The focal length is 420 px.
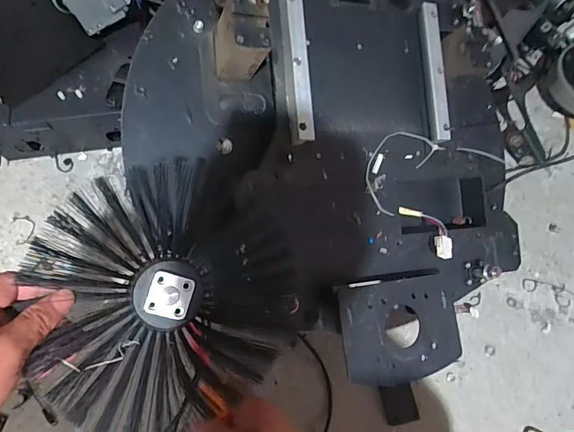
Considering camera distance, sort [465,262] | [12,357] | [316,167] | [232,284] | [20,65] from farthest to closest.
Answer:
[20,65] > [465,262] > [316,167] > [232,284] > [12,357]

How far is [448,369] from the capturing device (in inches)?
24.20

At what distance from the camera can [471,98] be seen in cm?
65.0

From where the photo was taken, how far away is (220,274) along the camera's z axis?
449mm

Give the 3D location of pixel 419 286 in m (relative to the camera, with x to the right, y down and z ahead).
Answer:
(0.159, 0.084, 0.501)

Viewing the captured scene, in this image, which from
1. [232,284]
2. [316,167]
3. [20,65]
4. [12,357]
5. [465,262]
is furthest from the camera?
[20,65]

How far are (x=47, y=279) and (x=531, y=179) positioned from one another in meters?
0.74

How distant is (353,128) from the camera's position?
0.52m

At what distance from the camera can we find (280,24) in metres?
0.49

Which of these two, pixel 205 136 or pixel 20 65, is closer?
pixel 205 136

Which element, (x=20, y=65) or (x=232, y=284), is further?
(x=20, y=65)

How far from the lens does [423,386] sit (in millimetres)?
600

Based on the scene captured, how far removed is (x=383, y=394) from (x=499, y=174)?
1.278 feet

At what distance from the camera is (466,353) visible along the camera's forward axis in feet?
2.05

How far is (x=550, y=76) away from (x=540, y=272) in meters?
0.38

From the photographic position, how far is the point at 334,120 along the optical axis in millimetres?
510

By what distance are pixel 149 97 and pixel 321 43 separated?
0.22 metres

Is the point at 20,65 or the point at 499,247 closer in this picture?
the point at 499,247

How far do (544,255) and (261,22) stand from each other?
57.0 centimetres

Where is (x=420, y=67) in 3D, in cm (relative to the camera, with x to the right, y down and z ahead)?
(17.9, -19.9, 55.6)

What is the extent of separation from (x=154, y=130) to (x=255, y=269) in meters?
0.20

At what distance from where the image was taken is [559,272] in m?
0.67

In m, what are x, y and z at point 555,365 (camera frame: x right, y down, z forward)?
(0.400, 0.222, 0.619)
